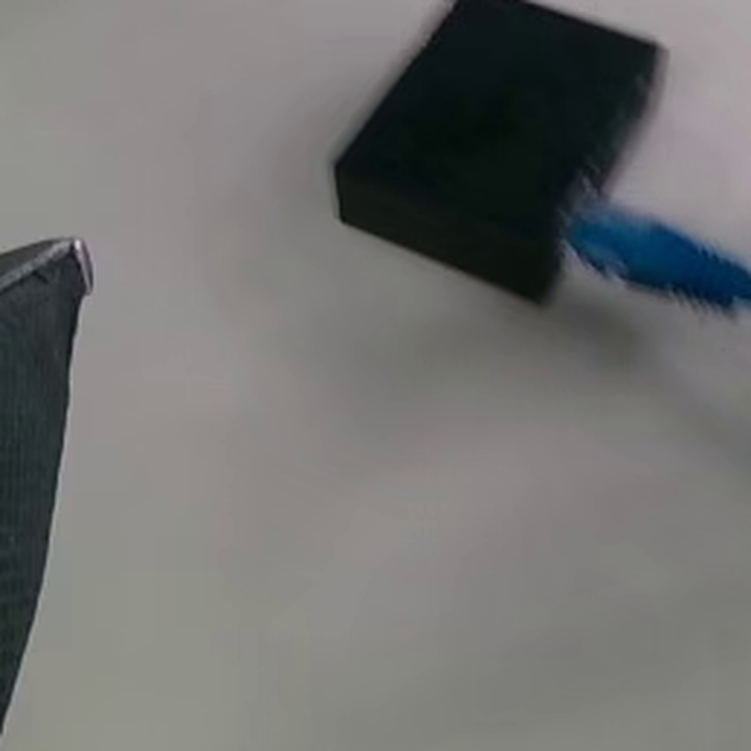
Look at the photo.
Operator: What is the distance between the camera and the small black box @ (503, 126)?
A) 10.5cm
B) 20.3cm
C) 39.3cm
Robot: B) 20.3cm
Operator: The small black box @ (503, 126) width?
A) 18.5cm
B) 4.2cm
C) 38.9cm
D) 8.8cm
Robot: B) 4.2cm
